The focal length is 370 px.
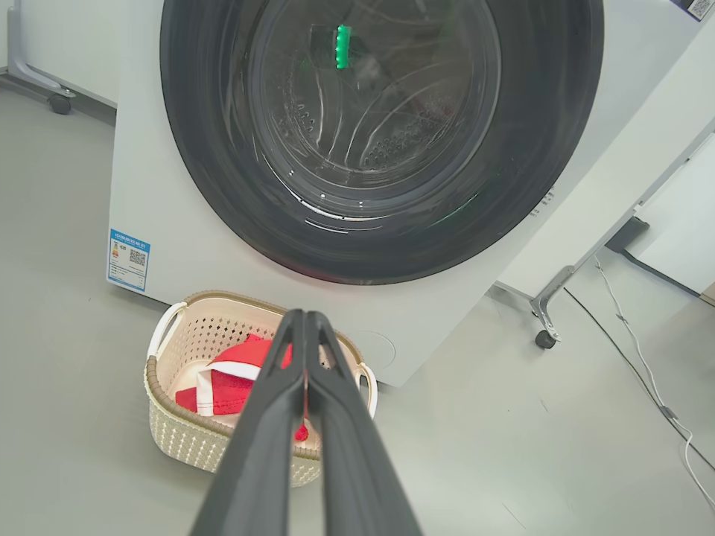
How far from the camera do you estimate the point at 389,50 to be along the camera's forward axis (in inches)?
16.95

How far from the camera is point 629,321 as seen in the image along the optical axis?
5.855 feet

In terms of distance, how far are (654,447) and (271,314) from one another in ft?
3.62

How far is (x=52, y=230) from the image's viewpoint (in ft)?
2.07

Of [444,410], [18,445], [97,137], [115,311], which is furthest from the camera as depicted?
[97,137]

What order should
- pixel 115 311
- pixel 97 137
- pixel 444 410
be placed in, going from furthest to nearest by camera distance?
pixel 97 137
pixel 444 410
pixel 115 311

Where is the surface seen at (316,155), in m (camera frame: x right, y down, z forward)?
(-0.055, -0.154, 0.494)

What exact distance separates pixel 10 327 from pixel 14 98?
0.91 metres

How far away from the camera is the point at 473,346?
1.00 meters

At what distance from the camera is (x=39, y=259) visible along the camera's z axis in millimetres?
567

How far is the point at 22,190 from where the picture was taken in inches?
26.32

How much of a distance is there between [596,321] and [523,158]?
142.9 cm

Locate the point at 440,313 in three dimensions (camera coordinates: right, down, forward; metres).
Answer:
(0.128, 0.072, 0.593)

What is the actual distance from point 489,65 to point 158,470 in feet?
1.99

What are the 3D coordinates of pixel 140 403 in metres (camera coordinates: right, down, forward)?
(-0.297, 0.187, 0.471)

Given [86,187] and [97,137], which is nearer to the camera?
[86,187]

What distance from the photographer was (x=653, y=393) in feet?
4.25

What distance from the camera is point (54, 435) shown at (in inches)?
15.38

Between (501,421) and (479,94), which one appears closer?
(479,94)

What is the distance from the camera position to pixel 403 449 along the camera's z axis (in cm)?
62.8

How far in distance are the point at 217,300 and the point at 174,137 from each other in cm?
22.9

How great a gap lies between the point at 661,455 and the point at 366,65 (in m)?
1.21

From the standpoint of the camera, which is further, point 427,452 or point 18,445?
point 427,452
